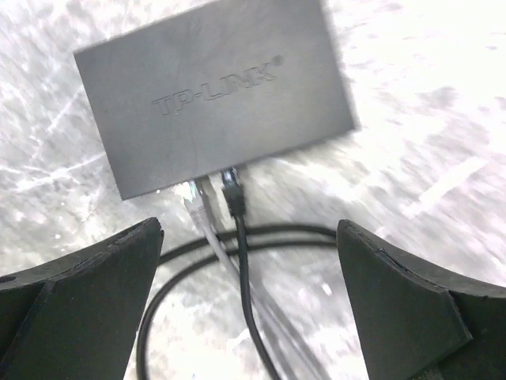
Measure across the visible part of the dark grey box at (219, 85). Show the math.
Real size ≈ 15.4 cm
Endpoints: (97, 122), (333, 51)
Apparent size = √((333 - 97)² + (122 - 51)²) = 246 px
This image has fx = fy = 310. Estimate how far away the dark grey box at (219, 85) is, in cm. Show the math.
Depth = focal length · real size / apparent size = 310 · 15.4 / 246 = 19.4 cm
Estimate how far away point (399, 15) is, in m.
0.202
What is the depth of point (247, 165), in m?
0.221
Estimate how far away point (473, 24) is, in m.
0.200
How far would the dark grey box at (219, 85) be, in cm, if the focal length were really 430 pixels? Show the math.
Depth = focal length · real size / apparent size = 430 · 15.4 / 246 = 26.9 cm
